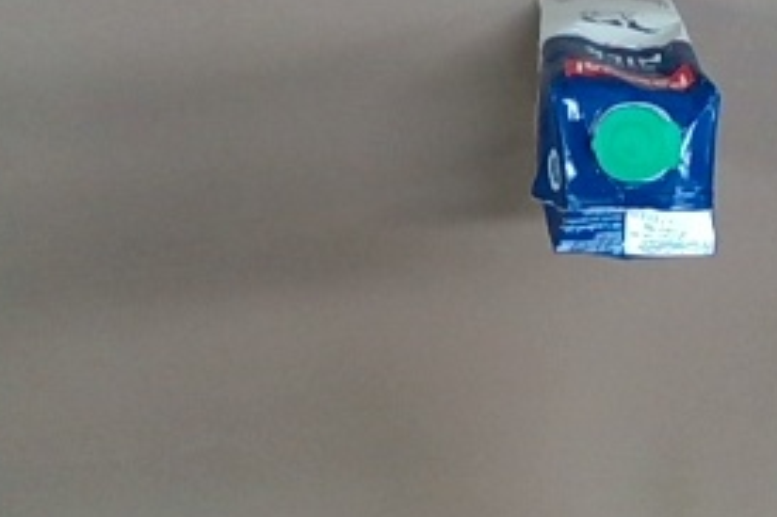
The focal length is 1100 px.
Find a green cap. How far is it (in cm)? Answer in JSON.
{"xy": [634, 137], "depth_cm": 43.8}
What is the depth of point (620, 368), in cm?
68.5
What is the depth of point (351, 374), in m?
0.686
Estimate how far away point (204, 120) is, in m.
0.641
